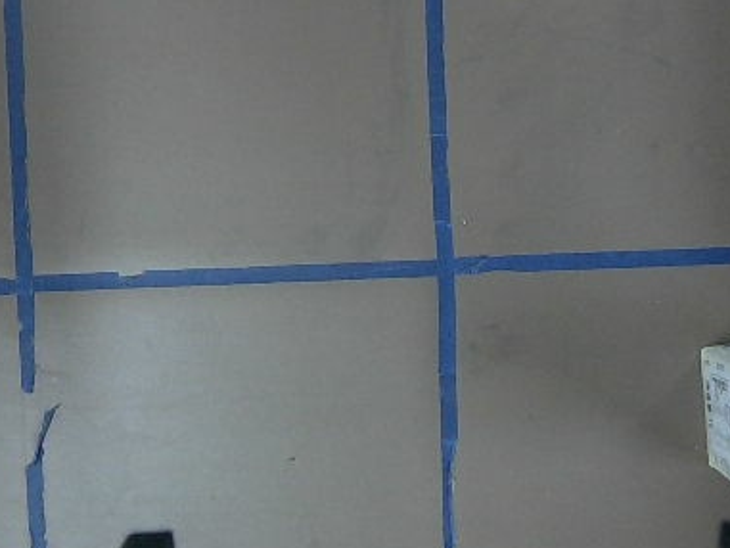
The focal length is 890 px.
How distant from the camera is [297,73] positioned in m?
0.51

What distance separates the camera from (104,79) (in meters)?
0.51

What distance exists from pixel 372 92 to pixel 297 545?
268 mm

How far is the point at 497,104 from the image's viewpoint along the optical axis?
1.664 feet

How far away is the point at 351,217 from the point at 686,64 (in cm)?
21.2

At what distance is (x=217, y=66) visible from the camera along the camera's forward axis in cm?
50.6

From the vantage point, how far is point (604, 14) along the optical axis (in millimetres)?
501

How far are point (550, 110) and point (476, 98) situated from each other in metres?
0.04

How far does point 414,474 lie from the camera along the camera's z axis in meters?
0.53

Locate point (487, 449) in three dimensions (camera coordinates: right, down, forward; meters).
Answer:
(0.072, 0.103, 0.528)

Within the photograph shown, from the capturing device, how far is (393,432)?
20.77 inches

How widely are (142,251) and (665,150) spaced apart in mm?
308

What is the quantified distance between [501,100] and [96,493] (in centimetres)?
32.9

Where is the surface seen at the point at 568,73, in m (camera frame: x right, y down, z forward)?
(0.117, -0.115, 0.505)

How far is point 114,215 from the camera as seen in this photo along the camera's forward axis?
516 mm

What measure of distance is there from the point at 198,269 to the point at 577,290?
22.1 cm

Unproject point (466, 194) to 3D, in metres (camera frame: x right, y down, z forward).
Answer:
(0.059, -0.046, 0.513)

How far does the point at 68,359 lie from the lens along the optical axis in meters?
0.53
